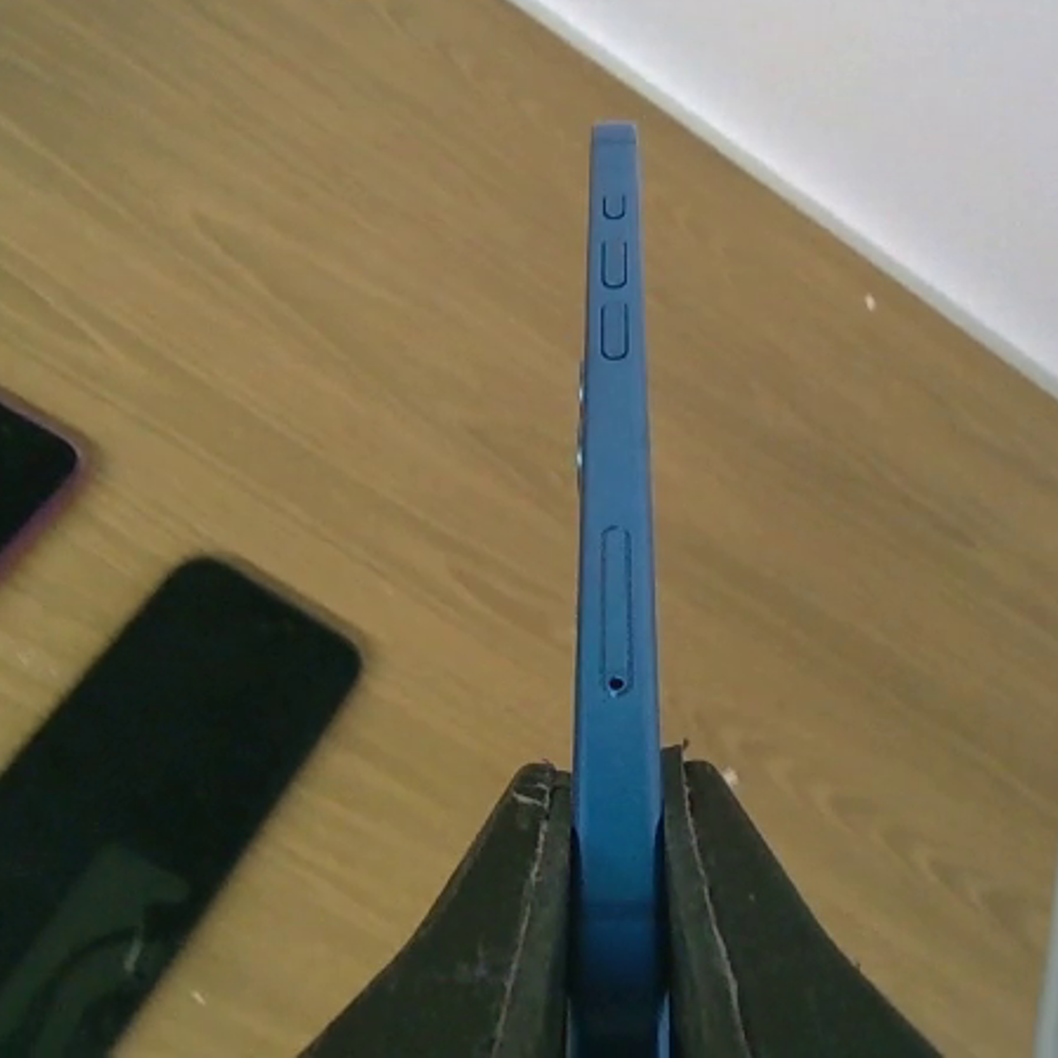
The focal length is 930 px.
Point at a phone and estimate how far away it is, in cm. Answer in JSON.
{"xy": [50, 910], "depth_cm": 25.1}
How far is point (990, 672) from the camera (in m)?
0.433
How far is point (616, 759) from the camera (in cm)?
8.2
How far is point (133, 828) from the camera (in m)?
0.266
